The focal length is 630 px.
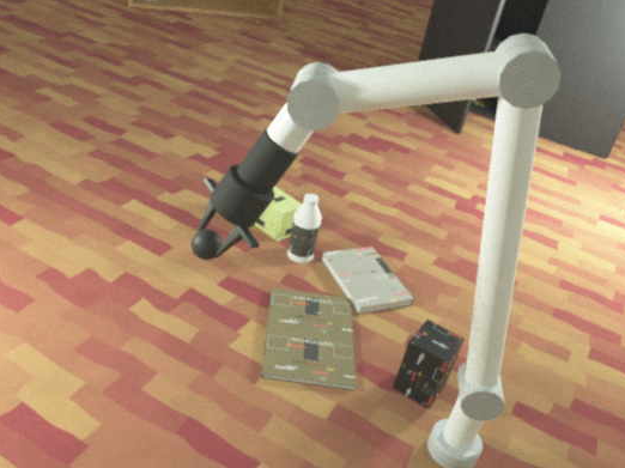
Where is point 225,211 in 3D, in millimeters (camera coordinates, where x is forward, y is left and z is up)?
(805, 111, 29)

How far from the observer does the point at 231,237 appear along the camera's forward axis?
83.0 cm

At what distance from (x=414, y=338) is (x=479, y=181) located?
932mm

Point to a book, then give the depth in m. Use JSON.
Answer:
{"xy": [366, 280], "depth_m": 1.340}

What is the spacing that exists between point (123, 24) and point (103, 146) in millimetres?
1055

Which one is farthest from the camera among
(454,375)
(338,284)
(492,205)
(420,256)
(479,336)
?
(420,256)

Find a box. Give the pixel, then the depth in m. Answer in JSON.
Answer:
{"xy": [428, 363], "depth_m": 1.052}

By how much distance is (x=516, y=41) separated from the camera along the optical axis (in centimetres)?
68.4

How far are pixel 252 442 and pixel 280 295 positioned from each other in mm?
353

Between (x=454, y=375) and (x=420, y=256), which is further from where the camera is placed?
(x=420, y=256)

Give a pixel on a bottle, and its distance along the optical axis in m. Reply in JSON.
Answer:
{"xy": [304, 230], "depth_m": 1.336}

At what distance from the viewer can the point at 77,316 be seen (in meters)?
1.131

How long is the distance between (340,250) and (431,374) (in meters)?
0.432

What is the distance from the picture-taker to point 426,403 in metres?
1.089

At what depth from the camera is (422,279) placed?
140.9 centimetres

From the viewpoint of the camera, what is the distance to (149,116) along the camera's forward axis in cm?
185.6

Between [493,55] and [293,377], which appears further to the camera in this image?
[293,377]

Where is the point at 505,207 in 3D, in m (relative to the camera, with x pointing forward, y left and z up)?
(0.754, -0.230, 0.031)

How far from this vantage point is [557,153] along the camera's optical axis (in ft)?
7.063

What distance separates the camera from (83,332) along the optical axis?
110.2 cm
